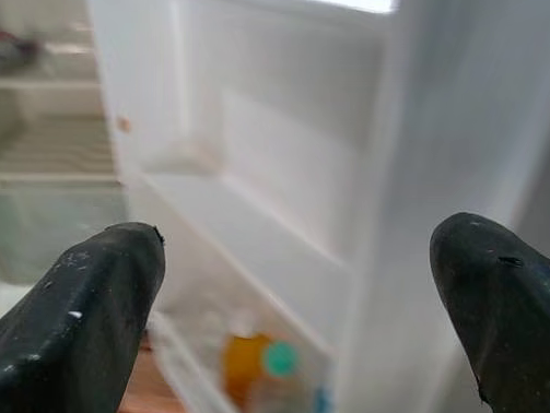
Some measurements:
For the orange bottle near <244, 364> and the teal cap near <279, 357>, how much farther from the camera is the first?
1. 6.7 cm
2. 4.1 cm
3. 10.9 cm
1
Estimate the camera's range to the spot at pixel <31, 18>.
1. 141.3 cm
2. 33.0 cm
3. 53.6 cm
4. 87.0 cm
4
What's the z-distance of the spot at pixel <30, 121> from the camera?
1. 91.7 cm
2. 240.9 cm
3. 56.6 cm
4. 148.7 cm
1
Can you estimate how far the orange bottle near <244, 364> is from the spot at pixel <434, 49>?
1. 42.9 cm
2. 21.7 cm
1
Distance of the spot at pixel <378, 284> relative to the teal cap near <279, 357>?
1. 47.3 cm
2. 87.9 cm
3. 25.5 cm
3
